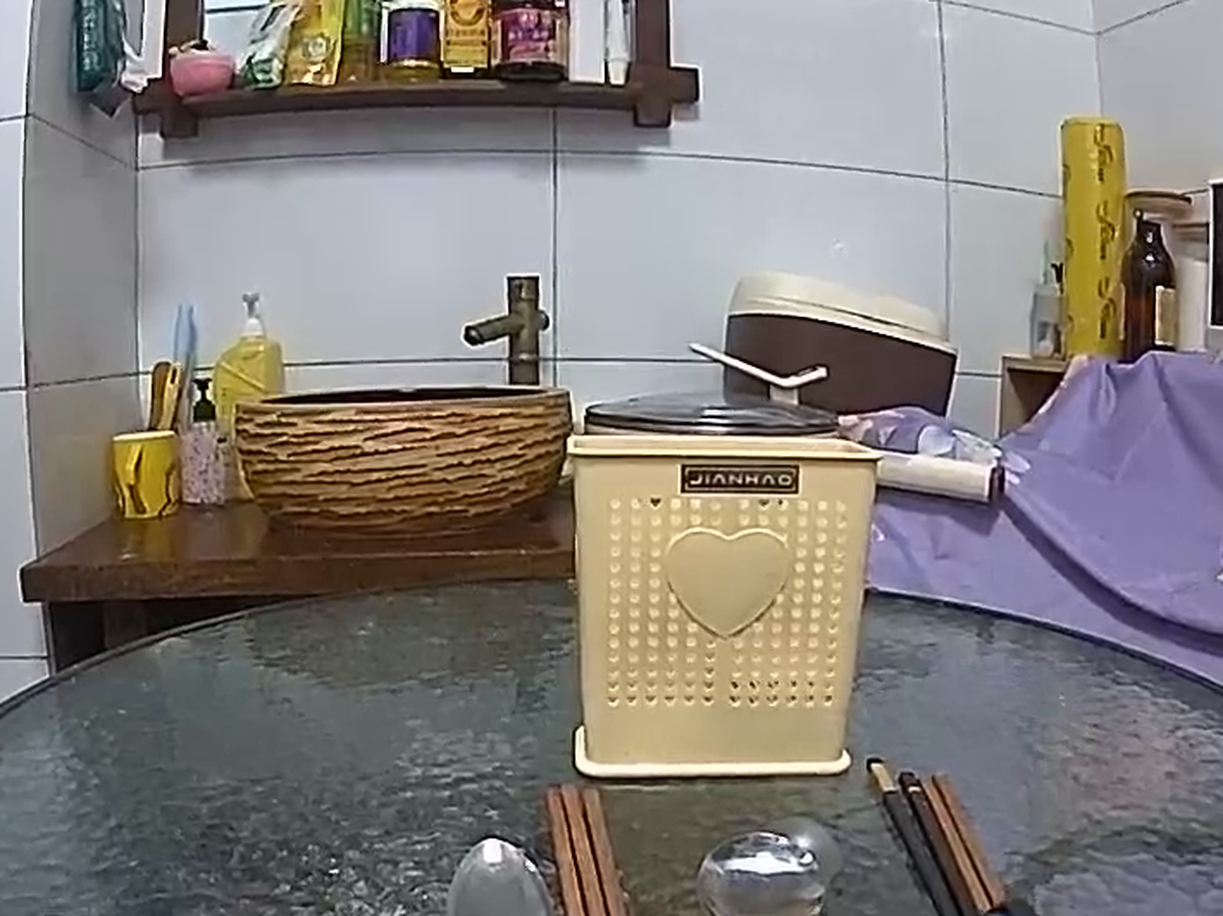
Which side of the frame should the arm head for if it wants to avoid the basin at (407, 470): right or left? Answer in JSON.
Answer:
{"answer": "right"}
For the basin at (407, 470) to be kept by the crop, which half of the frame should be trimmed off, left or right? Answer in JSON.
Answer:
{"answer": "right"}
